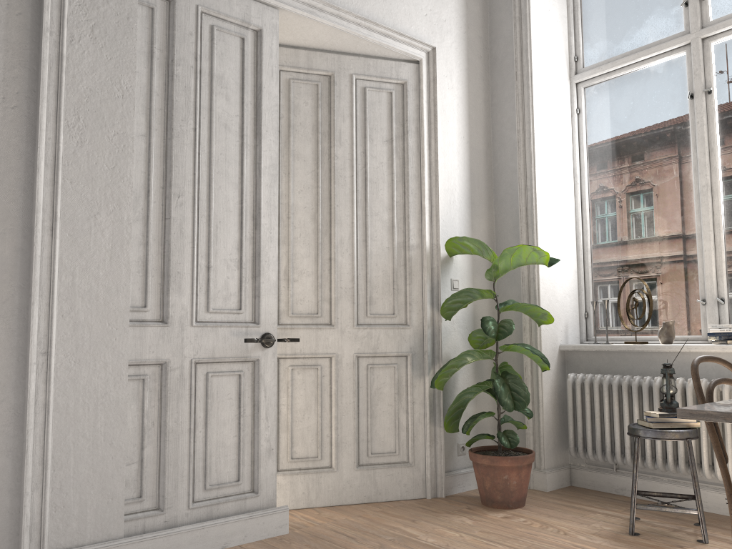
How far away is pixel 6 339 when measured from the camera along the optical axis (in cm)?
253

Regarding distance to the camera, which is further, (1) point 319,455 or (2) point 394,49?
(2) point 394,49

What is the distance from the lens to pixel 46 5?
269 cm

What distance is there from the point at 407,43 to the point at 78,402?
114 inches

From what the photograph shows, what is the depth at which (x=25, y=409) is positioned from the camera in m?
2.53

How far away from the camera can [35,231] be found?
258 cm

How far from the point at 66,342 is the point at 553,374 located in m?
3.00

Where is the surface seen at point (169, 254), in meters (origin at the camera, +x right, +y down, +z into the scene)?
(-0.93, -0.12, 3.00)

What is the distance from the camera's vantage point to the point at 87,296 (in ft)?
8.98

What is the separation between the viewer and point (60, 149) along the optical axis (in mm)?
2698

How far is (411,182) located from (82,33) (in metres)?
2.07

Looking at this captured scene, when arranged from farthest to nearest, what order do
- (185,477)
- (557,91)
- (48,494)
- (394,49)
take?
1. (557,91)
2. (394,49)
3. (185,477)
4. (48,494)

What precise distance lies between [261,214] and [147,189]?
604 mm

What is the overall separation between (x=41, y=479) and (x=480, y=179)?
325cm

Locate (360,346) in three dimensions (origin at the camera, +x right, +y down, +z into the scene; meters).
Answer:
(-0.03, 0.41, 3.90)

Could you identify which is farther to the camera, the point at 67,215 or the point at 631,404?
the point at 631,404

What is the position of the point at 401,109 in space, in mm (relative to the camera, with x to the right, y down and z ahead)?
(232, -1119, 4150)

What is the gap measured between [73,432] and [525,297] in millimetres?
2857

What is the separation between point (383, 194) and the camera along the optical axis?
13.3ft

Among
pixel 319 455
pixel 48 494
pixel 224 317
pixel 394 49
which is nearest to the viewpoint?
pixel 48 494

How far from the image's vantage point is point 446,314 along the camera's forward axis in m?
3.98

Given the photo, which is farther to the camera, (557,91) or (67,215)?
(557,91)

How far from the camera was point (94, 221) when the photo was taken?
9.11ft
